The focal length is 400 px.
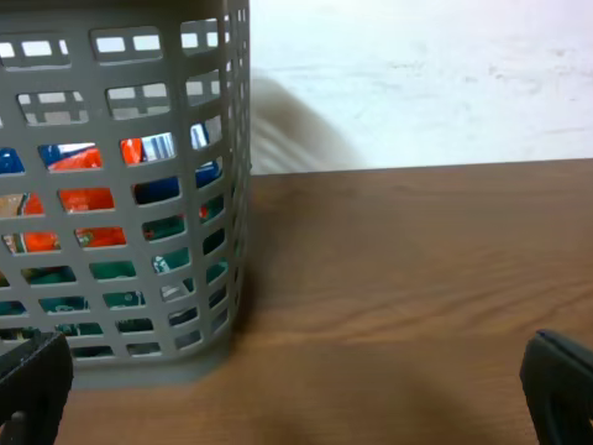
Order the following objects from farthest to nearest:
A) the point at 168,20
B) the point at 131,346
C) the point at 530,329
the point at 530,329 → the point at 131,346 → the point at 168,20

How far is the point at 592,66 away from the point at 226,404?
25.67 inches

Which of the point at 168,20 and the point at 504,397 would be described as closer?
the point at 168,20

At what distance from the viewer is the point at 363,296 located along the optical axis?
0.379 meters

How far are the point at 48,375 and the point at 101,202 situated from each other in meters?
0.143

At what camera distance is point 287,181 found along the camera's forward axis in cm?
61.4

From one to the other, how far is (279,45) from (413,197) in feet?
0.899

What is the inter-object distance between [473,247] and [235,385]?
0.958 feet

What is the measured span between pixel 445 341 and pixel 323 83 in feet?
1.276

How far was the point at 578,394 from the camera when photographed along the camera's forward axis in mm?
72

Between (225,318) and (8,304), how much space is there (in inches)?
5.30

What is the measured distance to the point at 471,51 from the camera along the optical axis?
54.6 cm

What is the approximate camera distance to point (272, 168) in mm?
631

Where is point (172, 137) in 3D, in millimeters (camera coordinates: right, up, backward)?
(-59, 40, -192)

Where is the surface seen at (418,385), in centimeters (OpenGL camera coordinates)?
(8.9, -11.9, -29.1)

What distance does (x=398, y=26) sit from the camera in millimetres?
529

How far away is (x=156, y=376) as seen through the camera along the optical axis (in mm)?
296

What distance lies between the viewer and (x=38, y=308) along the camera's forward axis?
235mm

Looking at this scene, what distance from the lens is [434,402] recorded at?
278mm

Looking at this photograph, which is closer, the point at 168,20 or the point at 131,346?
the point at 168,20

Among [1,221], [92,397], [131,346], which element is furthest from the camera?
[92,397]

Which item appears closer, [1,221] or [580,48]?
[1,221]

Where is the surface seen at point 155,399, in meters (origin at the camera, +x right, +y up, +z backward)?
(-0.103, -0.130, -0.294)
